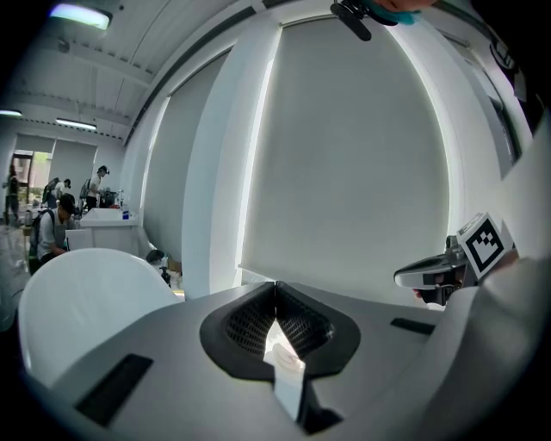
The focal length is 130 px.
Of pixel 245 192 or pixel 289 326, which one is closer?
pixel 289 326

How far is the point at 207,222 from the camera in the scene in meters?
0.436

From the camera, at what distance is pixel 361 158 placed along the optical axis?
37.7cm

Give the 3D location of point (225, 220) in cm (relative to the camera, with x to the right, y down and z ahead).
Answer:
(-19.3, 0.4, 48.2)

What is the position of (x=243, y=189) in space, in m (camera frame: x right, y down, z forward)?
(-0.139, -0.127, 0.550)

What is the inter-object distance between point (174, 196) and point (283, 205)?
3.247 ft

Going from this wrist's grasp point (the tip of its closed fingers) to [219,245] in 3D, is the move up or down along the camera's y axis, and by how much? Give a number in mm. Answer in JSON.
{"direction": "down", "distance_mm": 46}

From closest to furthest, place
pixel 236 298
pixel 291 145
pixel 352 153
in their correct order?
pixel 236 298 < pixel 352 153 < pixel 291 145

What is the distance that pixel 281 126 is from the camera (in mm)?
497

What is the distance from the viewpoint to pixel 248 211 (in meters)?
0.568

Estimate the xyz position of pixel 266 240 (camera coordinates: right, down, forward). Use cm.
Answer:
(-3.6, 9.0, 53.2)

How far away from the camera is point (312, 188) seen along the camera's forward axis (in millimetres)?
453

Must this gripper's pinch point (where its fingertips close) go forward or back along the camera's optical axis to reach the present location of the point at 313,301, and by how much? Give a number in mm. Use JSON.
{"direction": "back", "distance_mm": 39}

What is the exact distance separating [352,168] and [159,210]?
1599mm

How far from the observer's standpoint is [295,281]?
1.558ft

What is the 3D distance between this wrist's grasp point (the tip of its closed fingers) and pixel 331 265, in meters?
0.386

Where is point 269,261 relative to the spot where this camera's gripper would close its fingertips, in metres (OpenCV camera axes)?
(-0.033, 0.124, 0.417)

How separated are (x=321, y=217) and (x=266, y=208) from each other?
22.1 centimetres

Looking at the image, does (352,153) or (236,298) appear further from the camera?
(352,153)

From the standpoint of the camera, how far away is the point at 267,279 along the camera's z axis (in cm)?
52.6

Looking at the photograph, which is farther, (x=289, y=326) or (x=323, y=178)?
(x=323, y=178)

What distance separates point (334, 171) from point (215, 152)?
43.3cm

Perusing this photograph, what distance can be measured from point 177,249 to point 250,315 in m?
1.173

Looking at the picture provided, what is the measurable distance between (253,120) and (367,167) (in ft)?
1.716

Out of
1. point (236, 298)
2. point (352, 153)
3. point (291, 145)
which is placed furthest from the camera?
point (291, 145)

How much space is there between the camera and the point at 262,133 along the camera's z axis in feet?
1.757

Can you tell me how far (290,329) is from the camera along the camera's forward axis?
0.266 feet
